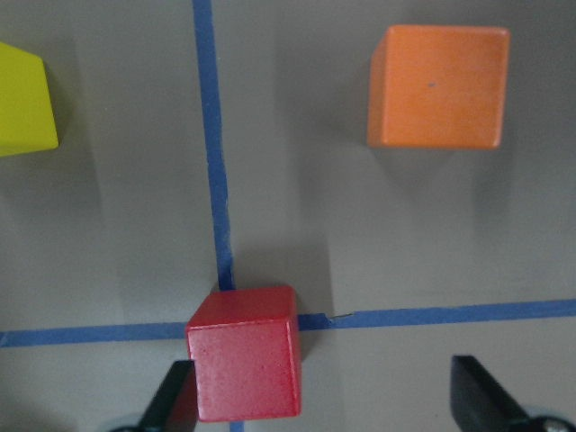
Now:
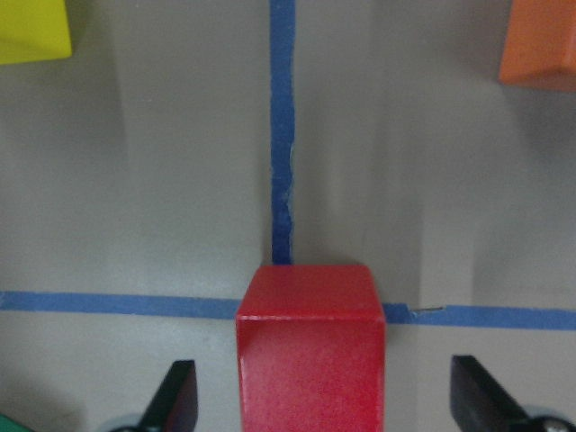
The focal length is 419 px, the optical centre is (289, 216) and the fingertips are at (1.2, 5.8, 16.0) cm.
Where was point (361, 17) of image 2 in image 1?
[267, 108]
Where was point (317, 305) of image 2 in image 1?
[245, 314]
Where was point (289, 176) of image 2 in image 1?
[226, 223]
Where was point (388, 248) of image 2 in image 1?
[305, 272]
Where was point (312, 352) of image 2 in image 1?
[244, 350]
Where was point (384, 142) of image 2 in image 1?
[293, 194]
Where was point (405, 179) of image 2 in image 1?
[312, 219]
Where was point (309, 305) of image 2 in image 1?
[239, 315]
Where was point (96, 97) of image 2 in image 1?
[78, 175]
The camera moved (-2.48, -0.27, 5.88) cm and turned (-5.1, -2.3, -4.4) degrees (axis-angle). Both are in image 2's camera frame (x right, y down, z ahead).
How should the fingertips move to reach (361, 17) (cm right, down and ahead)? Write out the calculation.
Match in image 1: (267, 108)
Lens distortion: small
Corrected for the turn = (267, 108) rotated by (5.1, 2.3, 4.4) degrees = (293, 67)
Parallax in x = 293 − 361 = -68 px
Pixels from centre = 293 − 289 = 4 px
Depth = (focal length × move right − pixels from centre × move ahead) ÷ parallax = (419 × (-2.48) − 4 × 5.88) ÷ (-68) = (-1039.12 − 23.52) ÷ (-68) = -1062.64 ÷ (-68) = 15.6 cm
Right of the camera = (x − centre x) × depth ÷ focal length = (361 − 289) × 15.6 ÷ 419 = 2.7 cm
Down from the camera = (y − centre y) × depth ÷ focal length = (17 − 216) × 15.6 ÷ 419 = -7.4 cm
Offset = (right, down, depth) − fingertips = (2.7, -7.4, 15.6) − (1.2, 5.8, 16.0) = (1.5, -13.2, -0.4) cm
Between the fingers? no
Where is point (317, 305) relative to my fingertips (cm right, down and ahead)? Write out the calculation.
Match in image 1: (245, 314)
Lens distortion: small
Corrected for the turn = (245, 314) rotated by (5.1, 2.3, 4.4) degrees = (257, 272)
Parallax in x = 257 − 317 = -60 px
Pixels from centre = 257 − 289 = -32 px
Depth = (focal length × move right − pixels from centre × move ahead) ÷ parallax = (419 × (-2.48) − (-32) × 5.88) ÷ (-60) = (-1039.12 − (-188.16)) ÷ (-60) = -850.96 ÷ (-60) = 14.2 cm
Right of the camera = (x − centre x) × depth ÷ focal length = (317 − 289) × 14.2 ÷ 419 = 0.9 cm
Down from the camera = (y − centre y) × depth ÷ focal length = (305 − 216) × 14.2 ÷ 419 = 3.0 cm
Offset = (right, down, depth) − fingertips = (0.9, 3.0, 14.2) − (1.2, 5.8, 16.0) = (-0.3, -2.8, -1.8) cm
Between the fingers? no
